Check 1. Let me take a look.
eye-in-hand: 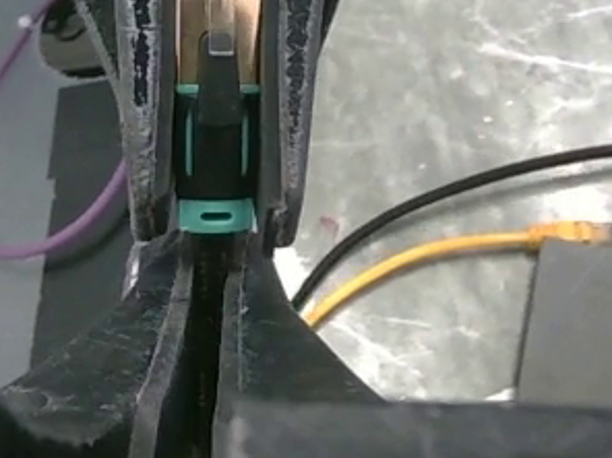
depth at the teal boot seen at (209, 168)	113 mm
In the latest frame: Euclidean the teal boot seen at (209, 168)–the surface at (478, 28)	391 mm
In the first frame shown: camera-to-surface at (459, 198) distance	432 mm
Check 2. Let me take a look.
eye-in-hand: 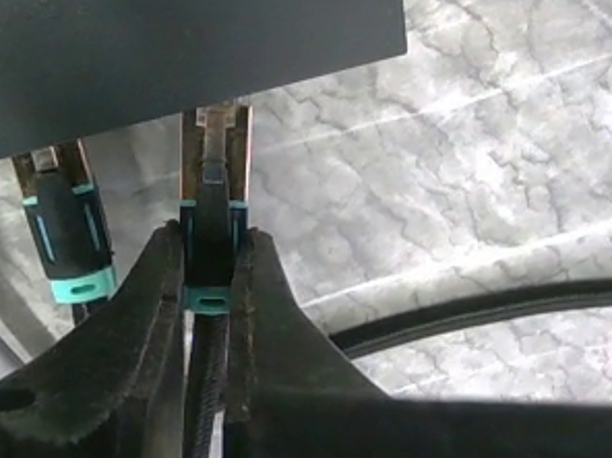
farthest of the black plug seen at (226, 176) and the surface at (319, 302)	The surface at (319, 302)
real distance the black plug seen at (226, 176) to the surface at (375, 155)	38 mm
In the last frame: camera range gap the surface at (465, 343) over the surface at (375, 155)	36 mm
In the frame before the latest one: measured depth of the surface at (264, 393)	79 mm
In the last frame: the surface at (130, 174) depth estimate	150 mm
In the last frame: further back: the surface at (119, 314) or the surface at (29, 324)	The surface at (29, 324)
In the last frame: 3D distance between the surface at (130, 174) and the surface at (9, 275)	32 mm
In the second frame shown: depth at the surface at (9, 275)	155 mm
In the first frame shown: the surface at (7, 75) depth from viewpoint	515 mm
